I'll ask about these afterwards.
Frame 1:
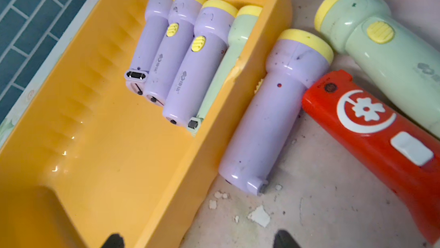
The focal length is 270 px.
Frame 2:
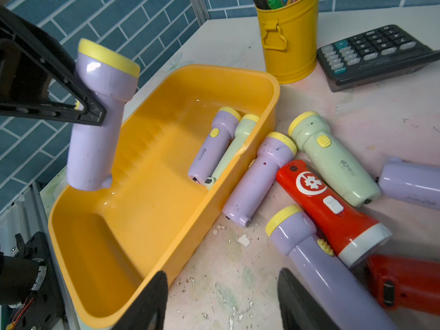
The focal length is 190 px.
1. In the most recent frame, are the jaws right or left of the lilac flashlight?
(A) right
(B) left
A
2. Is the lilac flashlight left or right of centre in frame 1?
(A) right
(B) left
A
